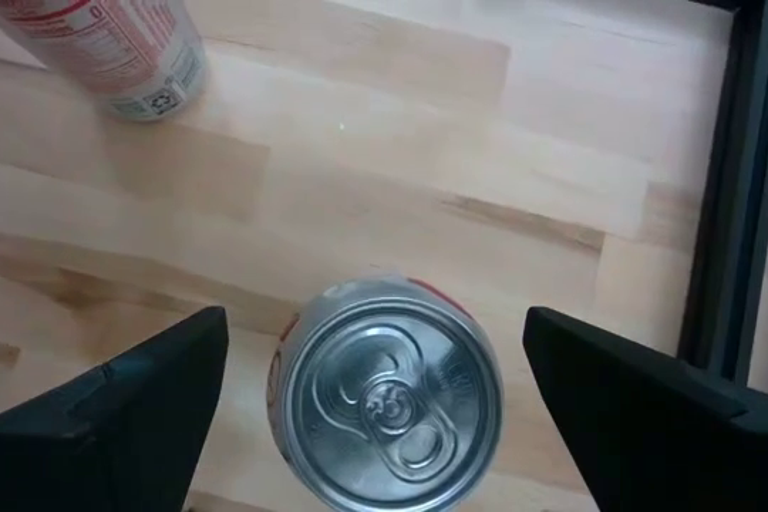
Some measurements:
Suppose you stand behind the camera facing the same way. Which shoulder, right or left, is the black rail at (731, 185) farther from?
left
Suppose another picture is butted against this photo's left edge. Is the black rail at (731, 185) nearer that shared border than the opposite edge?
no
